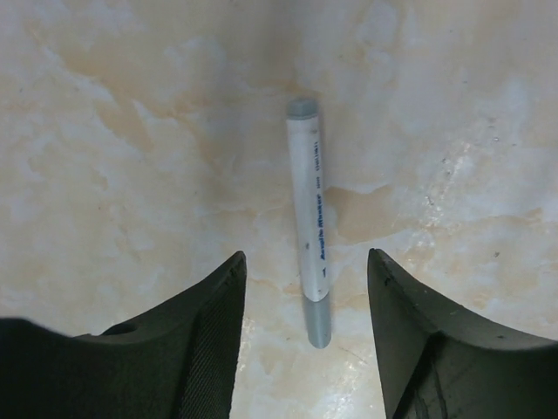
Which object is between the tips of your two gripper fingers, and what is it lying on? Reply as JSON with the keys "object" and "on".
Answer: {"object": "white marker with grey ends", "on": "marble-patterned surface"}
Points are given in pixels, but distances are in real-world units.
What's the spatial distance between the point at (520, 370) and the point at (404, 169)?
Answer: It's about 126 millimeters.
Let me know the depth of the white pen at (309, 209).
Answer: Roughly 174 millimeters.
At what distance from the camera does the point at (54, 286) appear?
Answer: That's 204 millimeters.
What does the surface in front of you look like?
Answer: It is a pale surface with a marble-like pattern of cream and tan patches.
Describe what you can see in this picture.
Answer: A white marker with grey ends and dark printing lies on a cream and tan marble-patterned surface, with your two black gripper fingers on either side of its lower end.
What distance separates the point at (91, 131) from the white pen at (309, 209)?
Answer: It's about 102 millimeters.
